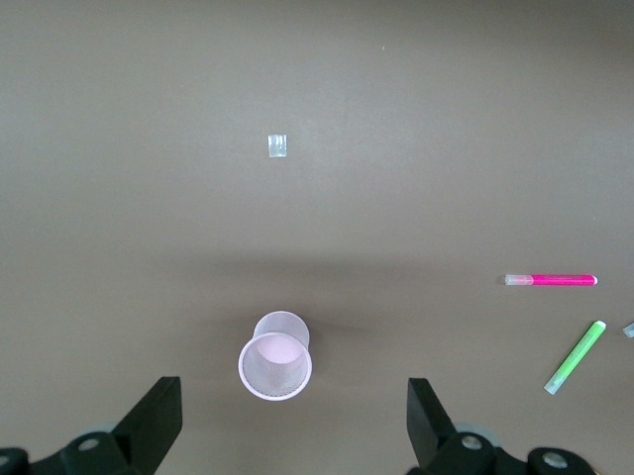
<question>What's the camera depth reading for the spot at x=114, y=239?</question>
<answer>54.9 cm</answer>
<question>From where this photo was taken, how far away is the spot at x=306, y=41?</question>
<answer>51.1 cm</answer>
<question>Find the depth of the spot at x=528, y=383.</question>
<answer>58.0 cm</answer>
